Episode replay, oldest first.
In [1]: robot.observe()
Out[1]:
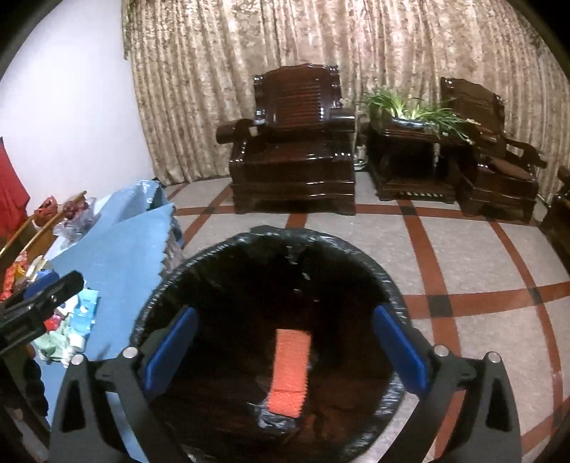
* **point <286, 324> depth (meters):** 0.4
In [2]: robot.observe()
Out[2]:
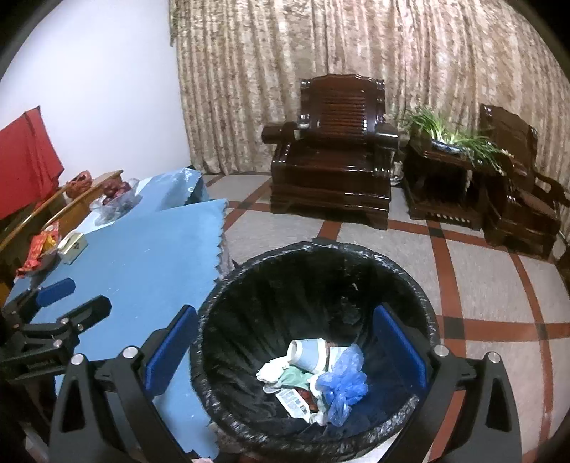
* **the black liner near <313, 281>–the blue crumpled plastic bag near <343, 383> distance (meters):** 0.2
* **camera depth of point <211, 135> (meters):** 2.3
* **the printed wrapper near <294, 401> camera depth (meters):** 0.4
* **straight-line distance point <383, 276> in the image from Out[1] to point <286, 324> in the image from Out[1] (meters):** 0.2
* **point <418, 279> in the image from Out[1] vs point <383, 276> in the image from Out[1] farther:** point <418, 279> in the image from Out[1]
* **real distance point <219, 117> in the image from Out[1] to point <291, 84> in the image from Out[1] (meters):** 0.9
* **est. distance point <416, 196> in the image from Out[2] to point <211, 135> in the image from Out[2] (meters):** 2.2
